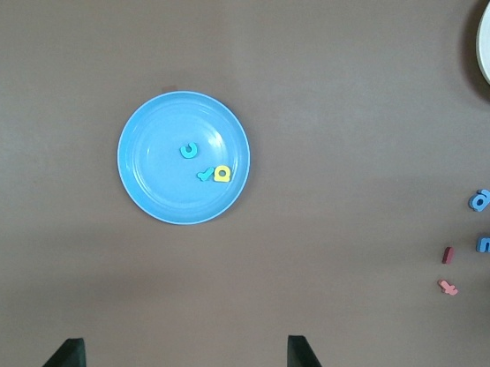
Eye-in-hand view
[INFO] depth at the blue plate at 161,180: 535 millimeters
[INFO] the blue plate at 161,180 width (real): 197 millimeters
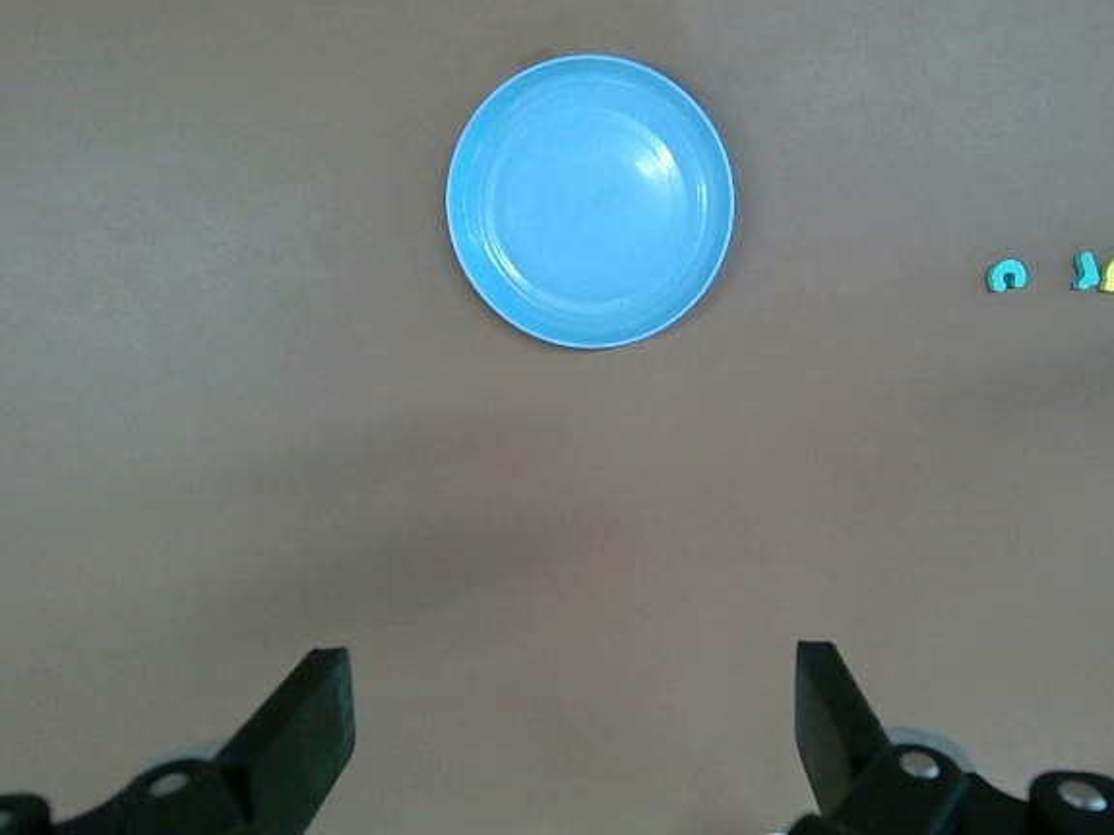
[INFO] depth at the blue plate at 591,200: 535 millimeters
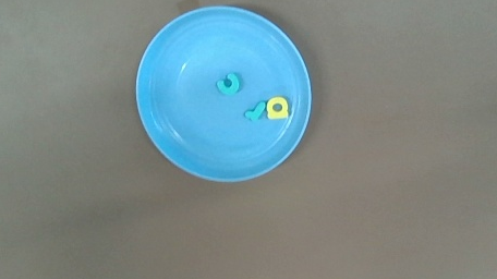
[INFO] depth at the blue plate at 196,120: 507 millimeters
